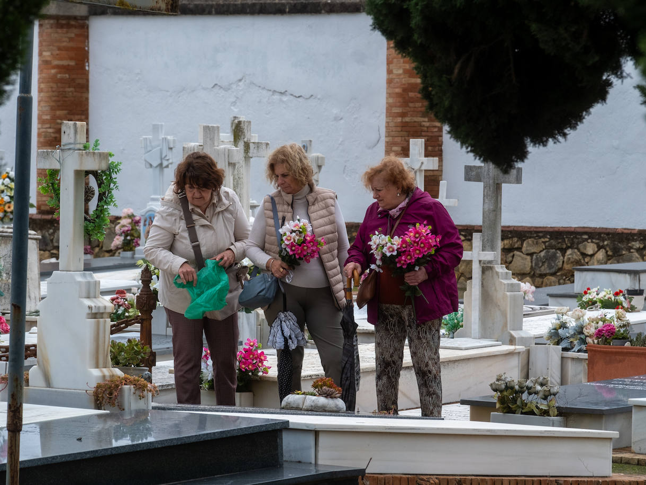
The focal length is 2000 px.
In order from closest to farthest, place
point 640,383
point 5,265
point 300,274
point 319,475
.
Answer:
1. point 319,475
2. point 300,274
3. point 640,383
4. point 5,265

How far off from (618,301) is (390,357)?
33.2 feet

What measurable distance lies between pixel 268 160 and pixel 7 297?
923 centimetres

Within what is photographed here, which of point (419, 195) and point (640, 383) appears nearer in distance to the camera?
point (419, 195)

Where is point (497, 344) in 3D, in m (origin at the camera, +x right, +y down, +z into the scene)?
(1.44, 0.85, 16.54)

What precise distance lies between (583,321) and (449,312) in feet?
19.8

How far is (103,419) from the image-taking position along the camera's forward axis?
854 centimetres

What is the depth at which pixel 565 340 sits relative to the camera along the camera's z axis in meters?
16.6

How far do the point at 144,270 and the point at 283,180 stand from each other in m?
3.31

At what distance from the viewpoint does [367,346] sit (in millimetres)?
15866

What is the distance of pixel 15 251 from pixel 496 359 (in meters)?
10.3

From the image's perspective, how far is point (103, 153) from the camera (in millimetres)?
10062

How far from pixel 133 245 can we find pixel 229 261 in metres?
21.1

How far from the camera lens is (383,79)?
29.6 meters

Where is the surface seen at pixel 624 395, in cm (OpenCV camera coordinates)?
(177, 90, 1173)

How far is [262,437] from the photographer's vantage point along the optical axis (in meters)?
8.08

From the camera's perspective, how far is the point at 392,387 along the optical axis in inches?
411

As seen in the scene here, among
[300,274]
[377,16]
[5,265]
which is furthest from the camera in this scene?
[5,265]

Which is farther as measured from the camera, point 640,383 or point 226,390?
point 640,383

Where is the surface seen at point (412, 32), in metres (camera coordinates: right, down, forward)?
(0.23, -0.55, 5.19)

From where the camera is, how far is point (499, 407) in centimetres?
1104

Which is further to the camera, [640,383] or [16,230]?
[640,383]

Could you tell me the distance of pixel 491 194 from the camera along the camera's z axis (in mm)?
17837
